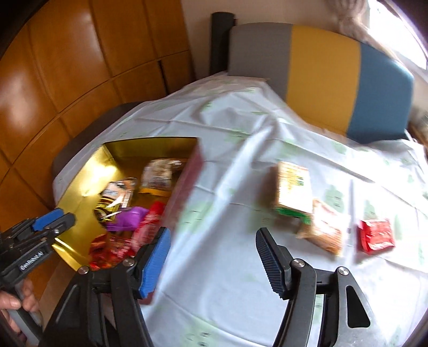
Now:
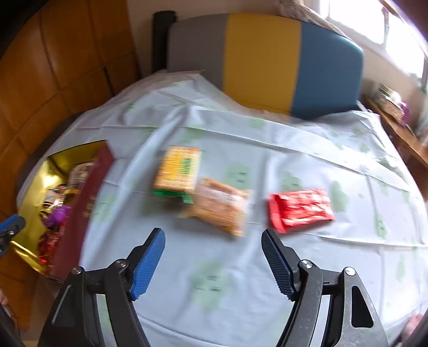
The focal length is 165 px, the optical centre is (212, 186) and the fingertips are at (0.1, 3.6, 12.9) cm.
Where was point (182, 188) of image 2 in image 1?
[301, 208]
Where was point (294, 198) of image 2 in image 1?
[375, 225]
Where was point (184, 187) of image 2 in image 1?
[303, 207]
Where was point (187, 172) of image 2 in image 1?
[303, 191]
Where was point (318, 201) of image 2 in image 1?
[388, 229]
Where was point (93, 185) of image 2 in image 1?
[186, 189]
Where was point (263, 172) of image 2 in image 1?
[352, 198]
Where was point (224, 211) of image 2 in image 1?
[334, 234]
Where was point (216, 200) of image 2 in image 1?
[327, 222]
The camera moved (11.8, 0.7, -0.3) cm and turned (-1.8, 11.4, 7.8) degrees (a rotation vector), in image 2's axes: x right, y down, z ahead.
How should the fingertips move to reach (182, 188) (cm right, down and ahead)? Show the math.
Match in image 1: (301, 208)
Lens distortion: too large to triangulate
Depth ~ 20.8 cm
Right of the camera = (x - centre x) * depth / focal length = (182 - 212) * 20.8 / 165 = -3.8 cm
Down from the camera = (y - centre y) * depth / focal length = (188 - 186) * 20.8 / 165 = 0.3 cm
From the fingertips = (right, down, depth) - fingertips = (-3.8, 0.3, 20.8) - (0.1, 3.6, 12.9) = (-3.9, -3.3, 7.9) cm
Would the fingertips close on that exact spot? no
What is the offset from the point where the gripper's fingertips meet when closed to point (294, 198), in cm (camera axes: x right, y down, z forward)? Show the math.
Match in image 1: (375, 225)
Lens distortion: too large to triangulate
Depth ~ 21.9 cm
Right of the camera ~ 11.9 cm
Down from the camera ~ 1.7 cm
From the fingertips = (right, down, depth) - fingertips = (11.9, 1.7, 21.9) - (0.1, 3.6, 12.9) = (11.8, -1.9, 9.0) cm
Would the fingertips close on that exact spot? no
